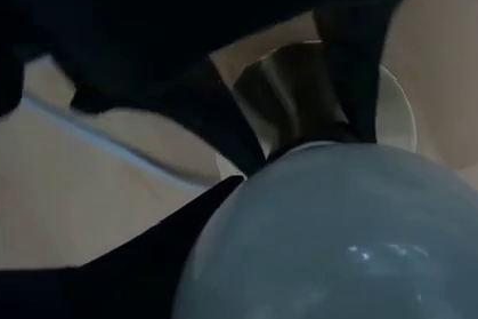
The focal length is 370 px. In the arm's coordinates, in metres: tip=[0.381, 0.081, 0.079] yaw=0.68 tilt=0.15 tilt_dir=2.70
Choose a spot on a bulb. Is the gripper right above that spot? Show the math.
Bulb: pixel (356, 236)
Spot straight below the gripper: (330, 187)
Error right in the image ≈ 0.001 m
Error up in the image ≈ 0.013 m, ignoring height (the point only appears below the landing spot because of the viewpoint)
Image right, in the arm's axes = (cos(yaw), sin(yaw)) = (cos(0.68), sin(0.68)) = (0.778, 0.629)
Image up, in the arm's axes = (-sin(yaw), cos(yaw)) = (-0.629, 0.778)
Move = error right × image right + error up × image up = 0.001 × (0.778, 0.629) + 0.013 × (-0.629, 0.778) = (-0.007, 0.011) m
New position = tip + move = (0.381, 0.081) + (-0.007, 0.011) = (0.374, 0.092) m
Length of the move = √((-0.007)² + 0.011²) = 0.013 m
Lined up (within 0.02 m)? 0.013 < 0.02, so yes
